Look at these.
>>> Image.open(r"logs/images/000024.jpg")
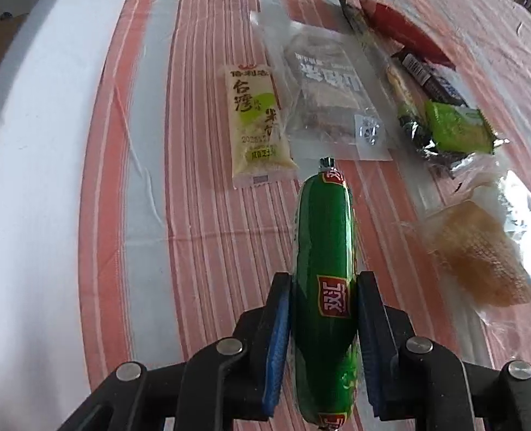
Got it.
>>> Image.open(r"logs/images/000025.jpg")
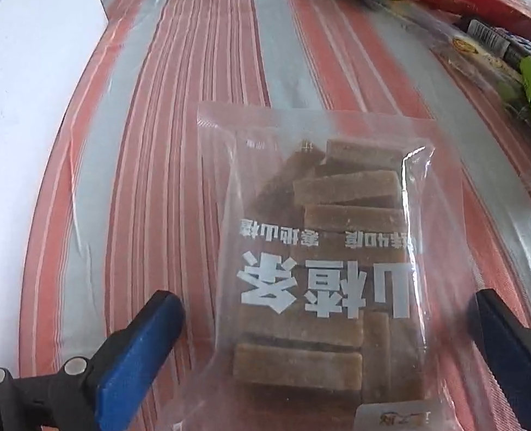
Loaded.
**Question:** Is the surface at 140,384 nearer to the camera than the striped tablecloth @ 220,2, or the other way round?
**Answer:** The surface at 140,384.

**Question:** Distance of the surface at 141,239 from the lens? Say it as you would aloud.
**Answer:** Fourteen centimetres.

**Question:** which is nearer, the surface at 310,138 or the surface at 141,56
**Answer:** The surface at 310,138.

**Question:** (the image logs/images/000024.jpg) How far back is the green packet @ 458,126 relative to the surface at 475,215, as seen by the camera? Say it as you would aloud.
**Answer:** Six centimetres.

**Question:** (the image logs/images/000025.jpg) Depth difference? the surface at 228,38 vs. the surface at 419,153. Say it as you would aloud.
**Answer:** Seven centimetres.

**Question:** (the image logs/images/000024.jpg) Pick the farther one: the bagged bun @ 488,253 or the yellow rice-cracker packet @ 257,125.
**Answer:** The yellow rice-cracker packet.

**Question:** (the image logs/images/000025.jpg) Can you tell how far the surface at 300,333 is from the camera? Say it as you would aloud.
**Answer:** Nine centimetres.

